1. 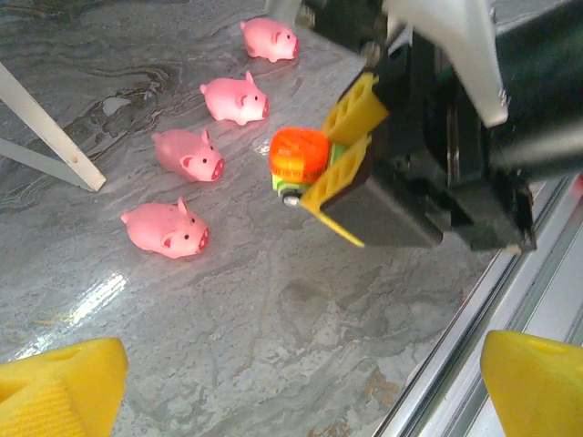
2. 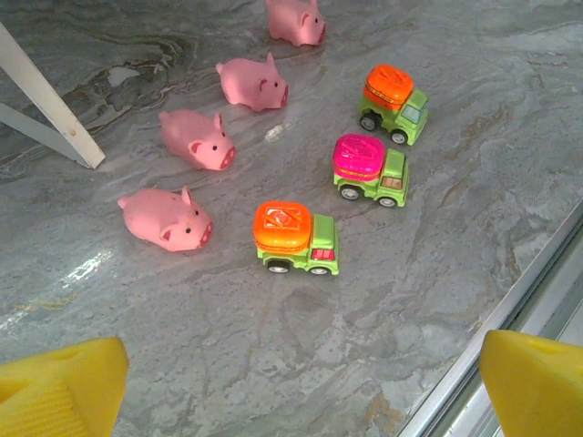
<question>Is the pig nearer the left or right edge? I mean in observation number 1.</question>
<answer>left</answer>
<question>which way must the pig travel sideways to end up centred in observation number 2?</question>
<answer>right</answer>
